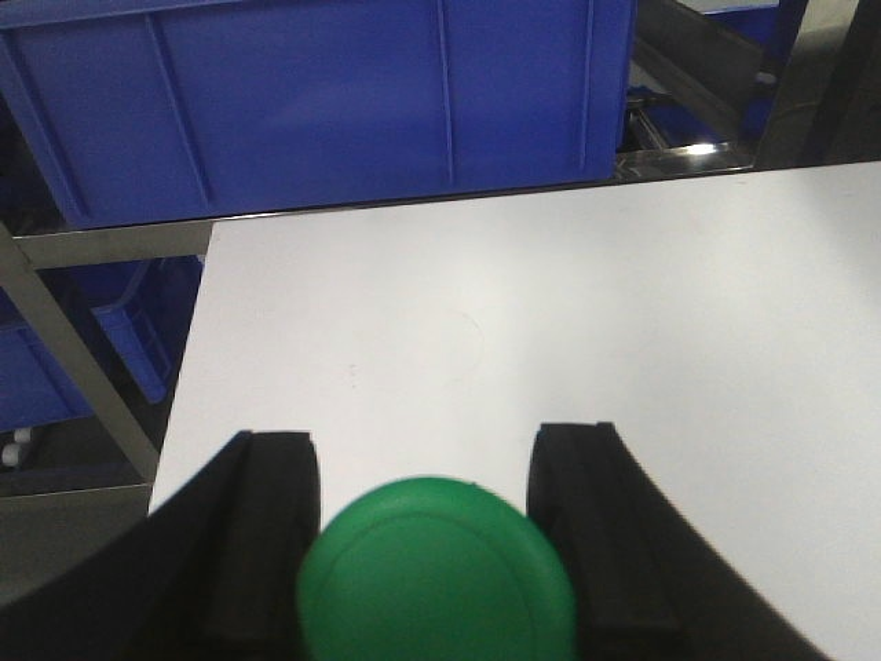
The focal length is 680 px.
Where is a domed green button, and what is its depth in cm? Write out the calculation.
Pixel: (430, 570)
Opposite edges: (302, 569), (563, 569)
Span in the image = 563 - 302 = 261 px
Actual span ≈ 3.3 cm
Distance from the camera = focal length × actual span / span in the image = 680 × 3.3 / 261 = 8.6 cm
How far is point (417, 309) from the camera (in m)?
0.381
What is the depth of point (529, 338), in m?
0.361
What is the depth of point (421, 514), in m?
0.091
